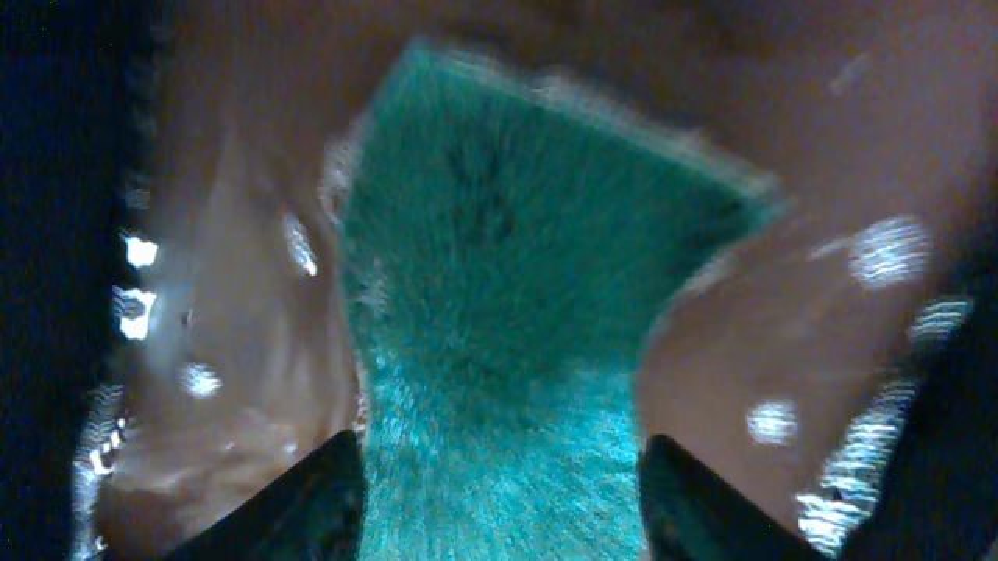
[request] Work out how the tool tip must move in its own frame to touch the sponge at [499, 296]. Report lengths in mm. Leave out the unit. Use signs: + is right and up and forward.
[reply] 0, 24, 20
